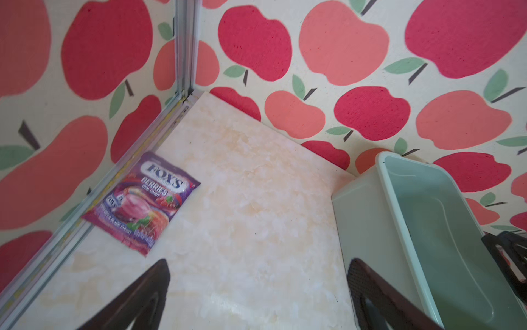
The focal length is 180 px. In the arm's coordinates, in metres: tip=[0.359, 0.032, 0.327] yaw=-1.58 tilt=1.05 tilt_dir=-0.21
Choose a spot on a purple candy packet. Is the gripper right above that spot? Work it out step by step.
Purple candy packet: pixel (134, 212)
Going straight down, the gripper lands at: (202, 279)
Gap right in the picture: about -0.138 m
Gap up in the picture: about 0.097 m
Picture right, in the arm's axes = (cos(yaw), sin(yaw)) = (cos(-1.58), sin(-1.58)) = (-0.009, -1.000)
Picture up, in the arm's axes = (-sin(yaw), cos(yaw)) = (1.000, -0.009)
Move = gap right * picture right + gap up * picture up = -0.138 * (-0.009, -1.000) + 0.097 * (1.000, -0.009) = (0.098, 0.137) m
Goal = tip + move = (0.359, 0.032) + (0.098, 0.137) = (0.457, 0.169) m
Length of the move = sqrt(0.098^2 + 0.137^2) = 0.168 m
Lined up (within 0.02 m)? 0.168 >= 0.02, so no
